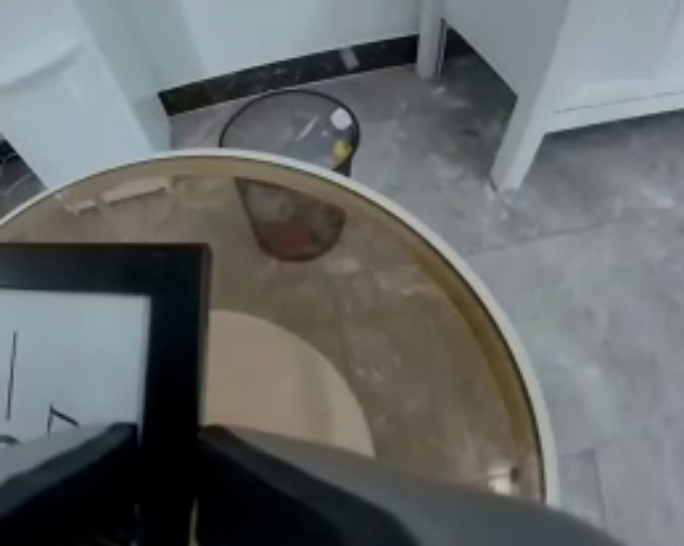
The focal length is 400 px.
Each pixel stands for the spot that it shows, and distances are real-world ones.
1. What's the spatial distance between the point at (x=265, y=80) and the point at (x=109, y=357)?
1.09 m
2. Length of the straight line joining the point at (x=492, y=251) and the point at (x=130, y=267)?
0.82 m
3. how far is it the point at (x=3, y=178) to the point at (x=159, y=114)
0.62 m
4. camera to the point at (x=3, y=178) distance pls
0.92 m
5. Could you estimate how far the point at (x=265, y=80) is from the camera?
1.04 m
